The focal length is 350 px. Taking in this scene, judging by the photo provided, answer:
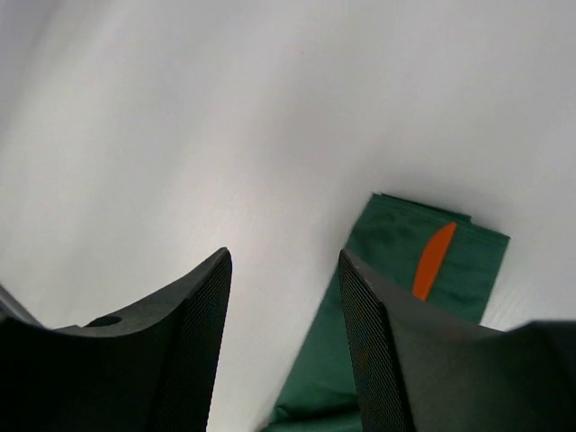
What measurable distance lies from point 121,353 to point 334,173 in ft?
0.78

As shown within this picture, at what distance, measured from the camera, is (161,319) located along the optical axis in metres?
0.08

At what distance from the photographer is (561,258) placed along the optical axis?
0.23m

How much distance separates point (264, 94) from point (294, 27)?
0.196 feet

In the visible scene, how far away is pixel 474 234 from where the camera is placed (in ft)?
0.77

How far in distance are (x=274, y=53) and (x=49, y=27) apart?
0.854 ft

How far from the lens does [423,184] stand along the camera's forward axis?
25.8 cm

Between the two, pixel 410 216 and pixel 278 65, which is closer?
pixel 410 216

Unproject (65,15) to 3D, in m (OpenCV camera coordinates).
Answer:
(-0.234, -0.209, 0.365)

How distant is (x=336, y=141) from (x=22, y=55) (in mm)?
363

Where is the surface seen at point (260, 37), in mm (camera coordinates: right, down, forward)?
(-25, -152, 299)

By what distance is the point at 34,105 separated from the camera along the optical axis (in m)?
0.37

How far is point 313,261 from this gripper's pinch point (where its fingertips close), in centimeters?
13.5

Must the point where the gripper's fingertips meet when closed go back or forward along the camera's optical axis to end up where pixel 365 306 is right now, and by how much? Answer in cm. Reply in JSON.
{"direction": "back", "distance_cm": 5.1}

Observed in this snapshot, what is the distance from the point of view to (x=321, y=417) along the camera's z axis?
0.853 ft

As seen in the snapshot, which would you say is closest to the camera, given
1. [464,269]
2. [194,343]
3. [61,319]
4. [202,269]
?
[194,343]

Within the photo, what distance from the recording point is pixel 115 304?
335mm

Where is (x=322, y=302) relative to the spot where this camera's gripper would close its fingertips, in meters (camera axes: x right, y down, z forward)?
(0.028, 0.049, 0.123)

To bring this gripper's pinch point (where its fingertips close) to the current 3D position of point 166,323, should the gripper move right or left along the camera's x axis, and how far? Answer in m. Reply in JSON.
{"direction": "left", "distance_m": 0.024}

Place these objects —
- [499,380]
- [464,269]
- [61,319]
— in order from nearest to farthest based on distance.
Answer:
[499,380]
[464,269]
[61,319]

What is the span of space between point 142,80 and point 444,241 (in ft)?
0.99

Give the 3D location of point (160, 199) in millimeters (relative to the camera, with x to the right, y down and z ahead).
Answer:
(-119, -15, 324)

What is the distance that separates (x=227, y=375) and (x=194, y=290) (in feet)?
0.77

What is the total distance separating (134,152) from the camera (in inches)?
13.15

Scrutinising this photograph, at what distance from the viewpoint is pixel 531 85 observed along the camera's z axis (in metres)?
0.24

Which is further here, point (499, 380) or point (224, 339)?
point (224, 339)

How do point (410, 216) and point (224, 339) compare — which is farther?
point (224, 339)
